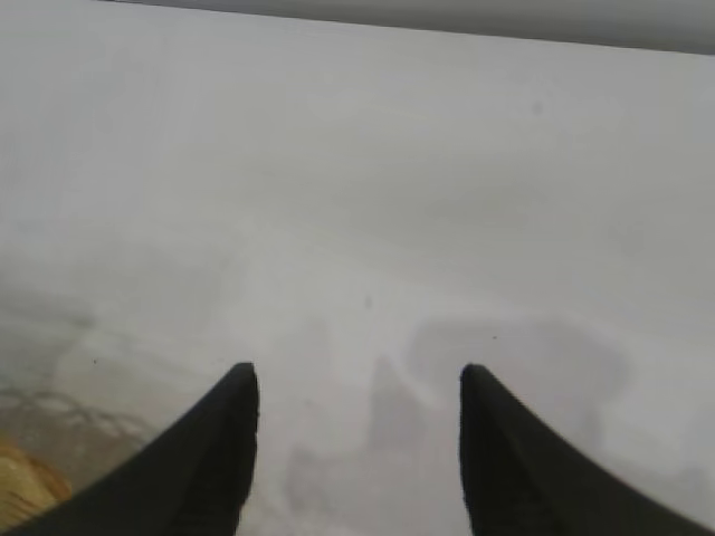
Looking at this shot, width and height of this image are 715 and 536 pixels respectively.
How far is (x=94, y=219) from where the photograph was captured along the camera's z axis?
30.0 cm

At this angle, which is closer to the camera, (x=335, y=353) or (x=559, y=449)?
(x=559, y=449)

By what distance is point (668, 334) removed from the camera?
0.222m

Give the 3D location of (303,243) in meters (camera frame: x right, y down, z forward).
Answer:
(-0.027, -0.006, 0.268)

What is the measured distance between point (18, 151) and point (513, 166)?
0.893 feet

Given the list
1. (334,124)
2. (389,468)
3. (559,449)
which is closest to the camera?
(559,449)

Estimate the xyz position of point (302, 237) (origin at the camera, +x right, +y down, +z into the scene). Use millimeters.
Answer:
(-28, -9, 269)

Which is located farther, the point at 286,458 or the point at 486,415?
the point at 286,458

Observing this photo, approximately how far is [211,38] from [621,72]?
0.214 meters

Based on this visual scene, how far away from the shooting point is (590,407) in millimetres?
220

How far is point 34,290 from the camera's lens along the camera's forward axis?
293mm

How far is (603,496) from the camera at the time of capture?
75 mm

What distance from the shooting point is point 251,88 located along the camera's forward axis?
0.305 metres

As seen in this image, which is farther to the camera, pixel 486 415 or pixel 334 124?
pixel 334 124

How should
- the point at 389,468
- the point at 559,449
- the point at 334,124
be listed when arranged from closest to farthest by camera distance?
the point at 559,449
the point at 389,468
the point at 334,124

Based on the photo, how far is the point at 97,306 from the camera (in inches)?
11.12

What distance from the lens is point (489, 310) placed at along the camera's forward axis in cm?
23.9

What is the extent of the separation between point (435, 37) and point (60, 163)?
212 millimetres

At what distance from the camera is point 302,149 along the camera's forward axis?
0.286m

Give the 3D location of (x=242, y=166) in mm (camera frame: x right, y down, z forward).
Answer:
(-60, -45, 290)

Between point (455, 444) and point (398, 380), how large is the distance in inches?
1.32

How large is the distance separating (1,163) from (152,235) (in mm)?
114

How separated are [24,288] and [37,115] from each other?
10.6cm
